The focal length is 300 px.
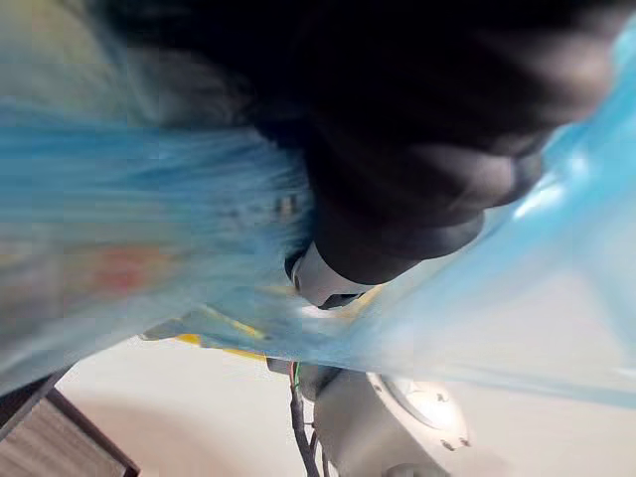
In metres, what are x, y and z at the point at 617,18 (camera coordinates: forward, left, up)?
(0.044, -0.044, 0.035)

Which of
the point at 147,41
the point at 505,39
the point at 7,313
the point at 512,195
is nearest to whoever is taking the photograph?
the point at 505,39

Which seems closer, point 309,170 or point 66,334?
point 309,170

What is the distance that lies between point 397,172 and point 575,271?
32.5 centimetres

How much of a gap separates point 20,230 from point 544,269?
1.247ft

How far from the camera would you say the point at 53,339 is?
0.482ft

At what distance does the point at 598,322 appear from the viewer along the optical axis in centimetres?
34.5

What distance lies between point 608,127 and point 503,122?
221 mm

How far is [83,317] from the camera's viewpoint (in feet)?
0.476

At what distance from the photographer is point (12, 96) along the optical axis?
4.10 inches

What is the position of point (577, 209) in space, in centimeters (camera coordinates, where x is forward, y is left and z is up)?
(24.4, -20.5, 3.1)

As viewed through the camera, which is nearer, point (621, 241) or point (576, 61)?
point (576, 61)

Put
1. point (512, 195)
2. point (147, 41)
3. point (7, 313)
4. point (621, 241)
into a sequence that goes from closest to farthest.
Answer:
point (512, 195)
point (147, 41)
point (7, 313)
point (621, 241)

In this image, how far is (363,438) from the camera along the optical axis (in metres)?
0.179

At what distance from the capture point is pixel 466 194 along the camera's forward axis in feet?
0.227

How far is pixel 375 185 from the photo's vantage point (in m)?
0.077

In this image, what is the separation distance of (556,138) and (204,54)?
0.212 meters

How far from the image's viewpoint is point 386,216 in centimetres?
8.4

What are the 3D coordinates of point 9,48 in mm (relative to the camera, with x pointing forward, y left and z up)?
(72, 79, 50)

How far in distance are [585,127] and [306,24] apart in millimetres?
216

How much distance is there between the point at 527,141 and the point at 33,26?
119 mm

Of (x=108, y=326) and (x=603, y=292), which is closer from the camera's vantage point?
(x=108, y=326)

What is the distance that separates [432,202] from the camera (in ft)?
0.238
